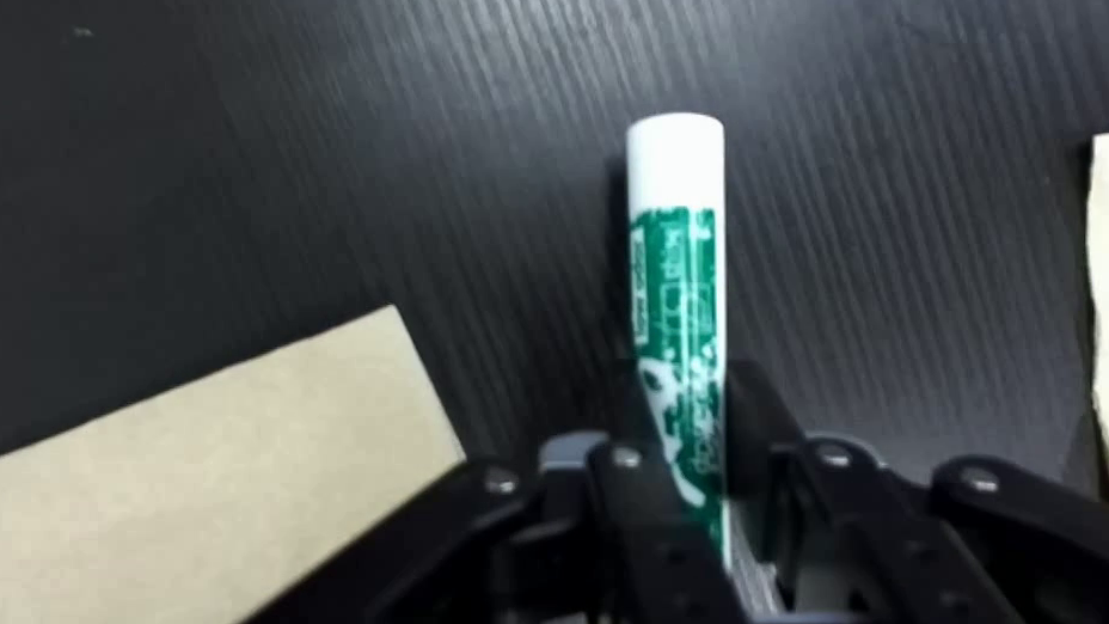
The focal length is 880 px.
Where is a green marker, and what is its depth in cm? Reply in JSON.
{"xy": [676, 274], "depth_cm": 15.7}
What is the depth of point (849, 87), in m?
0.185
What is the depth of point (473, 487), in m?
0.118
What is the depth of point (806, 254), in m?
0.191
